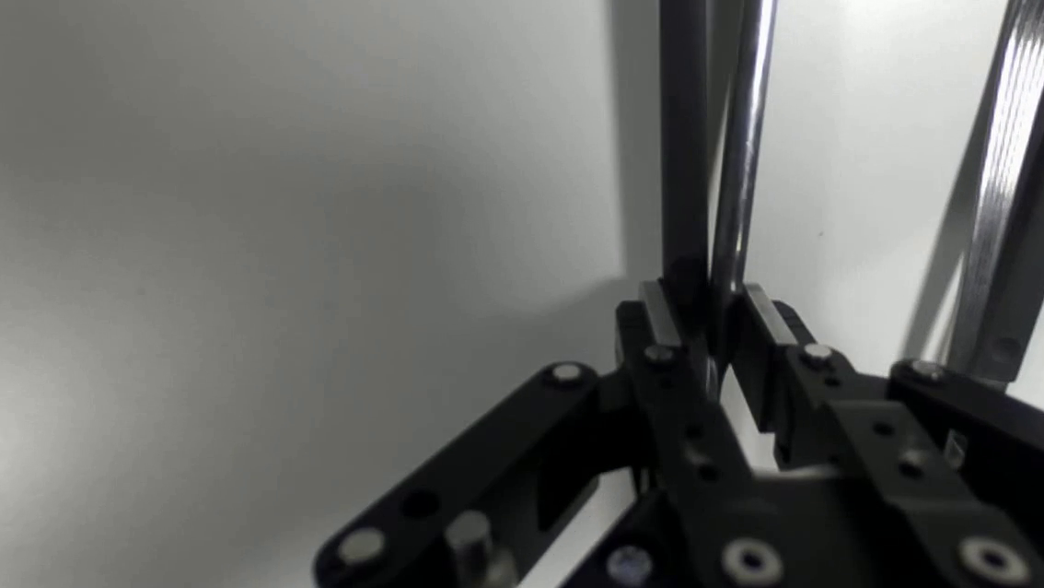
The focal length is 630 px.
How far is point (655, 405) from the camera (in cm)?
10.7
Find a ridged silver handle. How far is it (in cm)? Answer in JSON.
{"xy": [999, 138], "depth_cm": 16.3}
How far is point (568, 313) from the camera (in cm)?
17.9
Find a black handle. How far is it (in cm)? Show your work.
Location: (684, 111)
Edges: (660, 112), (706, 111)
Size in pixels = √((706 - 660)² + (112 - 111)²) = 46 px
True size ≈ 1.1 cm
Distance from the camera = focal length · true size / size in pixels = 630 · 1.1 / 46 = 15.1 cm
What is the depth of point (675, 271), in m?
0.163
